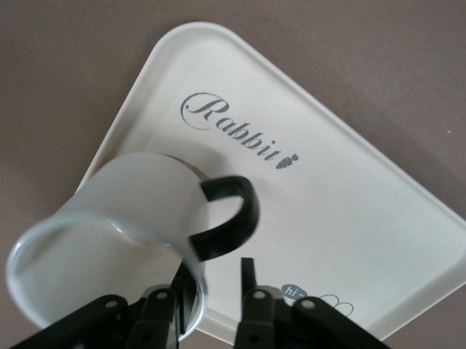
the cup L/R of the jaws:
left
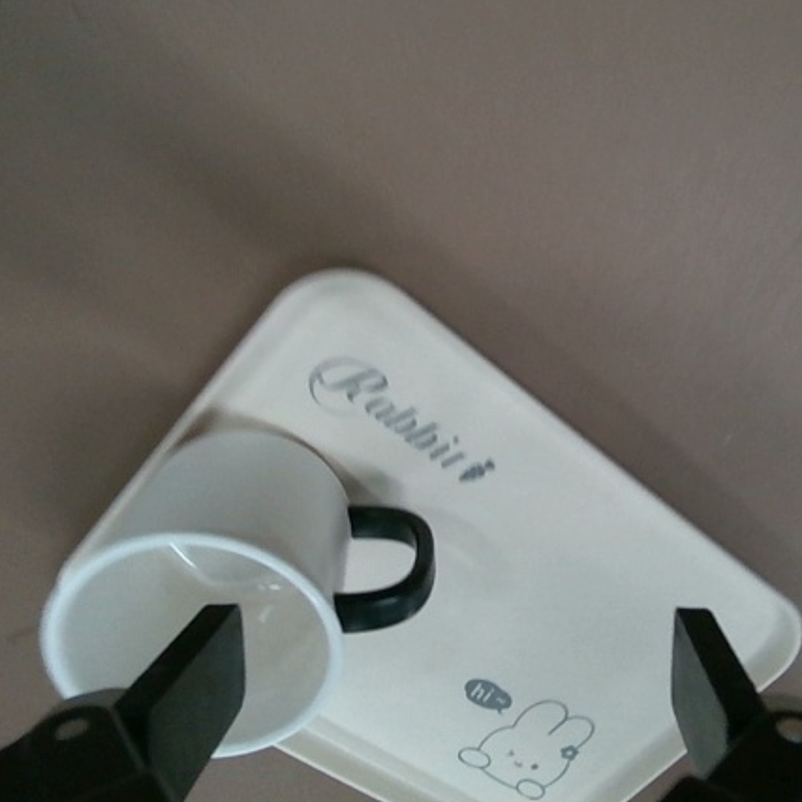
the cup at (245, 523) L/R of the jaws:
left
